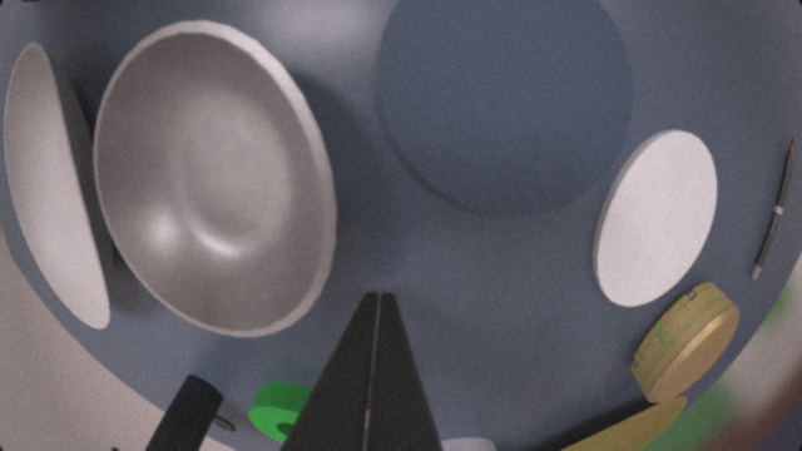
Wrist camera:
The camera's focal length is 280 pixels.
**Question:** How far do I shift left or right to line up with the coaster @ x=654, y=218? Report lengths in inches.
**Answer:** 4.5 in to the right to line up with the coaster @ x=654, y=218.

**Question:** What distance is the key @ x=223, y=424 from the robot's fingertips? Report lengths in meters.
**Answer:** Approximately 0.246 m.

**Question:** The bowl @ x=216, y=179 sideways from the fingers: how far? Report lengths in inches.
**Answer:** 2.4 in to the left, roughly.

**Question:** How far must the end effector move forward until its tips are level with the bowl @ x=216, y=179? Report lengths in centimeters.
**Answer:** I'd say 0.6 cm.

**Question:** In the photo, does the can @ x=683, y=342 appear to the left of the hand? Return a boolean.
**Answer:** false

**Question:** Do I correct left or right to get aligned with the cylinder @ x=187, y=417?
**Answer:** Left, that's it.

